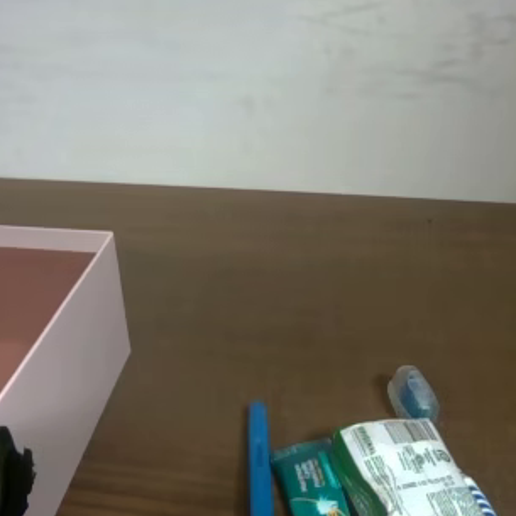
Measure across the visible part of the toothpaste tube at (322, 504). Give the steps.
Actual span ≈ 2.6 cm
Edge pixels: (292, 514), (344, 498)
Span in pixels = √((344 − 292)² + (514 − 498)²) = 54 px
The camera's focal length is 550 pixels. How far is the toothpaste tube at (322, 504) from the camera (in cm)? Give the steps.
Distance = focal length × actual span ÷ span in pixels = 550 × 2.6 ÷ 54 = 26.5 cm
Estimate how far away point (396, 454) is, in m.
0.265
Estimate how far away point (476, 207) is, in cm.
60.2
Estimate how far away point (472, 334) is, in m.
0.403
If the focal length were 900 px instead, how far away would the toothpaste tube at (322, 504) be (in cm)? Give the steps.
Distance = focal length × actual span ÷ span in pixels = 900 × 2.6 ÷ 54 = 43.3 cm
